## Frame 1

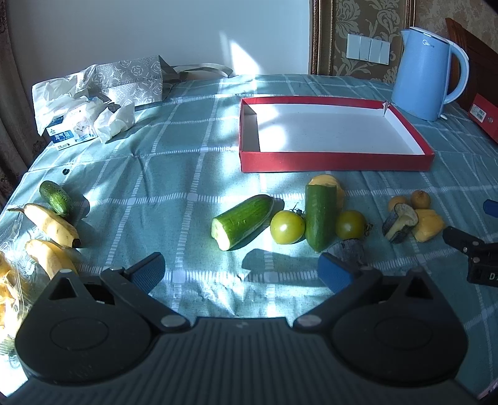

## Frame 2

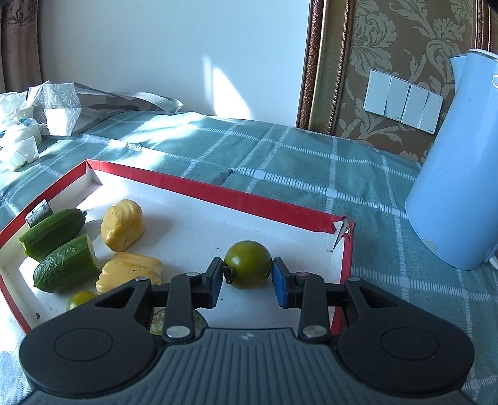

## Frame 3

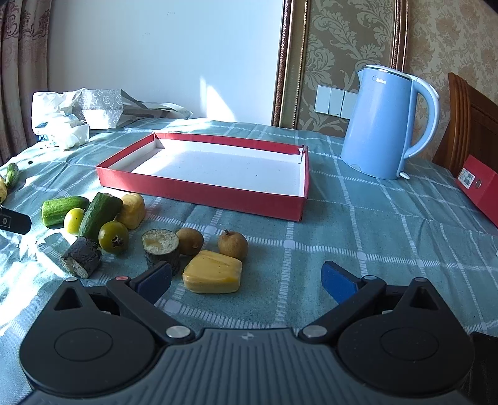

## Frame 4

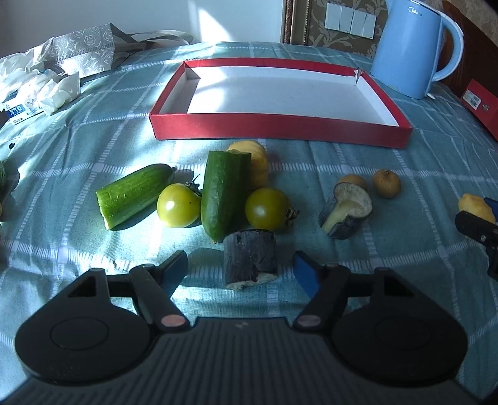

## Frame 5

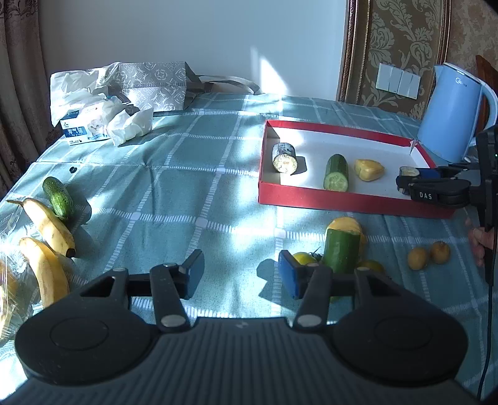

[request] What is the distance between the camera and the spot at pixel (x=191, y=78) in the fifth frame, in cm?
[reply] 52.2 centimetres
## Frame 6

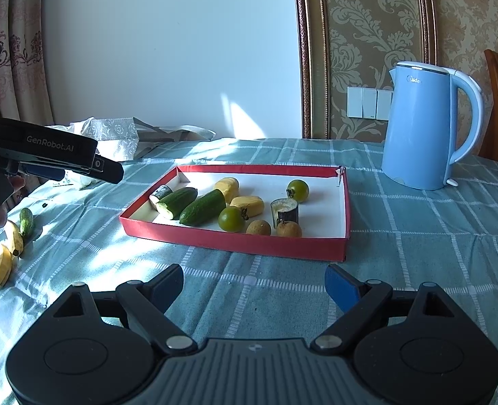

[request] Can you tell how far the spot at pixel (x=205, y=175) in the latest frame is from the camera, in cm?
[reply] 48.2 centimetres
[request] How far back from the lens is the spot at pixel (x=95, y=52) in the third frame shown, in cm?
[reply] 71.4 centimetres
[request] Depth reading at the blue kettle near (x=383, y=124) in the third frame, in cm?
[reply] 38.7 centimetres
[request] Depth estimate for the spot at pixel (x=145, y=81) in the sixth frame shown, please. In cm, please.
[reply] 83.6 centimetres
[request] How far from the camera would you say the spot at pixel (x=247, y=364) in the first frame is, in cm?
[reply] 4.4 centimetres
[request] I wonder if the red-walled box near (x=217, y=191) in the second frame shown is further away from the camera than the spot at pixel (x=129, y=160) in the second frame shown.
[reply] no
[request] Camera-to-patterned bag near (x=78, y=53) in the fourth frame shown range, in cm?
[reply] 36.4 centimetres
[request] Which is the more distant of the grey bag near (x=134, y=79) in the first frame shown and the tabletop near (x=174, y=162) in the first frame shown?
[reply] the grey bag
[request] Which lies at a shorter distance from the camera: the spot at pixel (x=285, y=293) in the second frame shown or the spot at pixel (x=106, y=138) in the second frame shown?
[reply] the spot at pixel (x=285, y=293) in the second frame shown
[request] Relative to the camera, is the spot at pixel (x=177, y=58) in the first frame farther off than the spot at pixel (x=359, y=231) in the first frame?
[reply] yes
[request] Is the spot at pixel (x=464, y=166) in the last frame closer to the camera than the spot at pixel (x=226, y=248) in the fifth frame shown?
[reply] no
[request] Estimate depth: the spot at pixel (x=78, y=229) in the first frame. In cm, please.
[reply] 26.0 centimetres
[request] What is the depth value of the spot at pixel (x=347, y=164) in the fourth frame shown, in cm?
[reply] 23.0 centimetres
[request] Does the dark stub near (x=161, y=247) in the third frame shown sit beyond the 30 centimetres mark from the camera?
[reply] no
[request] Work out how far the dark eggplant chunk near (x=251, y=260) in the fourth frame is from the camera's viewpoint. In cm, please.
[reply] 13.2 centimetres
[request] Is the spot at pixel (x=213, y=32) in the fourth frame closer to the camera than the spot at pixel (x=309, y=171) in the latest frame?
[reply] no
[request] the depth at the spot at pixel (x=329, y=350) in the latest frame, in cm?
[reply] 5.1 centimetres
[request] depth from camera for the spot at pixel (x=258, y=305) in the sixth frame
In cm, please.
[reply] 23.9 centimetres
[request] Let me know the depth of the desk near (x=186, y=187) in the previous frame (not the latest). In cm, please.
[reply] 30.7 centimetres
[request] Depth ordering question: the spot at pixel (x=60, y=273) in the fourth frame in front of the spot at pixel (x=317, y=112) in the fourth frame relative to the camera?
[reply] yes
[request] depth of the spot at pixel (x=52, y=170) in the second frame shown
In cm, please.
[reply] 28.8 centimetres
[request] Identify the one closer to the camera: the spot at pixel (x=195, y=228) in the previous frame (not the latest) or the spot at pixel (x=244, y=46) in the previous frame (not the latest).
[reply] the spot at pixel (x=195, y=228) in the previous frame (not the latest)
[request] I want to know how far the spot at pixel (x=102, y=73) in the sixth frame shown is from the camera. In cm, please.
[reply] 84.8 centimetres
